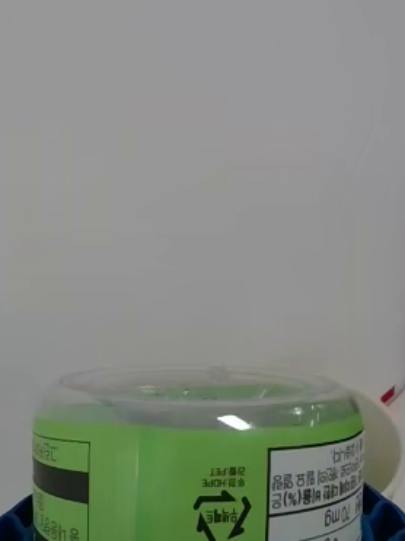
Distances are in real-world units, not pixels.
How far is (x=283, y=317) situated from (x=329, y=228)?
0.108 m

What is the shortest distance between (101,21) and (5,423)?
0.946 ft

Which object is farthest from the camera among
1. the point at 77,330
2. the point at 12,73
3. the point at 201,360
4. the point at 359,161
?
the point at 359,161

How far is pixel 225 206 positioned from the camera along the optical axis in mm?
507

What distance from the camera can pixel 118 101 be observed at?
417mm

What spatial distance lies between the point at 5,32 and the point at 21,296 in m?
0.167

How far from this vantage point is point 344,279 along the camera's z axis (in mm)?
656

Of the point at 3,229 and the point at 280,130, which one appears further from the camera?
the point at 280,130

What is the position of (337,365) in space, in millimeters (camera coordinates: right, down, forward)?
(164, 116, 689)

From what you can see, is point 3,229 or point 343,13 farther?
point 343,13

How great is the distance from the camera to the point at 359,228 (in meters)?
0.654

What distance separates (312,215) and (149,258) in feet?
0.671

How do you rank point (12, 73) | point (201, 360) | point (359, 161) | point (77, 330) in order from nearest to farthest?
point (12, 73)
point (77, 330)
point (201, 360)
point (359, 161)

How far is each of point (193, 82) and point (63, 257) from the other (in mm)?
172

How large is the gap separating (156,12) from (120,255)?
0.580 ft

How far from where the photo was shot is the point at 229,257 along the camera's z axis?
525mm

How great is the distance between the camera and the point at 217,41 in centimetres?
46.9

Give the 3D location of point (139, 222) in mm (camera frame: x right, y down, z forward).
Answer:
(-49, -37, 452)

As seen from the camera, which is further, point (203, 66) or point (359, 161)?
point (359, 161)

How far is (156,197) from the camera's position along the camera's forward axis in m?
0.457

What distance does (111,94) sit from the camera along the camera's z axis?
1.351 ft

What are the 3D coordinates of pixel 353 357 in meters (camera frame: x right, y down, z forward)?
(0.189, 0.110, 0.709)

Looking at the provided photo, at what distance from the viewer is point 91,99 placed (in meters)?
0.402
